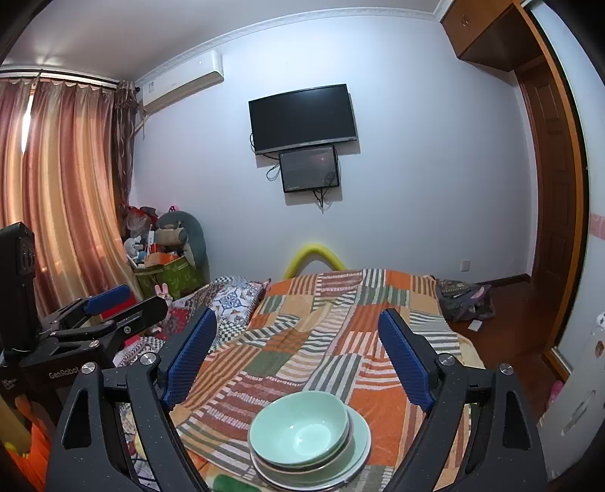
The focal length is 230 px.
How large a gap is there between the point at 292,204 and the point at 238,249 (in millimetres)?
571

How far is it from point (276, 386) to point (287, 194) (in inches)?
55.27

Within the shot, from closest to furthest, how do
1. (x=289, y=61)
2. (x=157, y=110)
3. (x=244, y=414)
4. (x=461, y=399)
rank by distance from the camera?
(x=461, y=399) < (x=244, y=414) < (x=289, y=61) < (x=157, y=110)

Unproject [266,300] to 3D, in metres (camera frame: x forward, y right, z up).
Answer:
(0.990, -0.128, -0.211)

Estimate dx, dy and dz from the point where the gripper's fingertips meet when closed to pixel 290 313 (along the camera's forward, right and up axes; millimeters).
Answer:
(741, -24, -200)

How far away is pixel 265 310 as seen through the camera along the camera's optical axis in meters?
0.907

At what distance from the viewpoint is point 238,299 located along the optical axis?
98.2cm

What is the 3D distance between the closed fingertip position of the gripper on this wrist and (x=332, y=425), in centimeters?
26.5

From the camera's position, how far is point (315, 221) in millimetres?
1683

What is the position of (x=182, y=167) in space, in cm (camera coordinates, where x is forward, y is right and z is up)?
(174.7, -98.0, 72.4)

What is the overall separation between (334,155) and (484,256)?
1503 mm

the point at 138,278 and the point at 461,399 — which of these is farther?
the point at 138,278

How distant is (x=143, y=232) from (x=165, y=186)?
462mm

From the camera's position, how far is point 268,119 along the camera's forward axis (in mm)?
1459

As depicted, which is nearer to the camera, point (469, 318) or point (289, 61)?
point (469, 318)

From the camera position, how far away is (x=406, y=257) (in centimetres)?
163.0

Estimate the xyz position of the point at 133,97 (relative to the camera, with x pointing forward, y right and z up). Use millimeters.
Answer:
(1513, -1618, 1536)

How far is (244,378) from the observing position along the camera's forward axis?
0.507 m

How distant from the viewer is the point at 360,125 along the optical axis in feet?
4.700

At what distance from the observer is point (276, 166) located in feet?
5.323

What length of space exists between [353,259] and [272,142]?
1.027 m

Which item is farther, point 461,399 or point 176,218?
point 176,218

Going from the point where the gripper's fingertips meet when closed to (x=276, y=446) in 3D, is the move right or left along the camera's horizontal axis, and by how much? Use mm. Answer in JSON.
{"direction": "left", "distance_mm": 29}

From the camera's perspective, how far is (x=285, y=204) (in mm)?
1689

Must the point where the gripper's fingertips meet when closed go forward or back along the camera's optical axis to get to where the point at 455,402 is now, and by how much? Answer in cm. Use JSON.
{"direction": "back", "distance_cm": 7.5}

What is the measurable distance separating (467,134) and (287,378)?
6.425 ft

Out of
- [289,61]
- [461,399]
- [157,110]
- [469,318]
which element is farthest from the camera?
[157,110]
